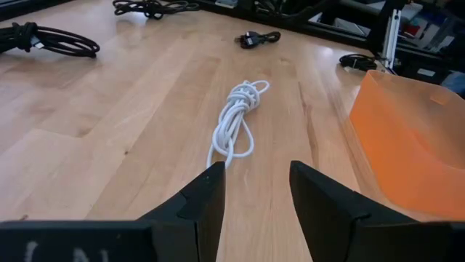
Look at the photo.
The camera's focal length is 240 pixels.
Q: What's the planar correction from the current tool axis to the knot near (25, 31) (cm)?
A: Move the gripper 26.8 centimetres left and 7.5 centimetres up.
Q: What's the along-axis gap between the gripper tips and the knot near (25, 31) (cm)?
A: About 21.4 centimetres along the axis.
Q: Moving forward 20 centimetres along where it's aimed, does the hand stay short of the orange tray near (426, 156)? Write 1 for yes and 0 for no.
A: 0
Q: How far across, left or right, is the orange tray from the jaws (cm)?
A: Estimate: 15.4 centimetres right.
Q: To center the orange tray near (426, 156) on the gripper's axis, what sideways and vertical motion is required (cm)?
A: The sideways and vertical offset from the gripper's axis to the orange tray near (426, 156) is 15.4 centimetres right and 3.1 centimetres down.
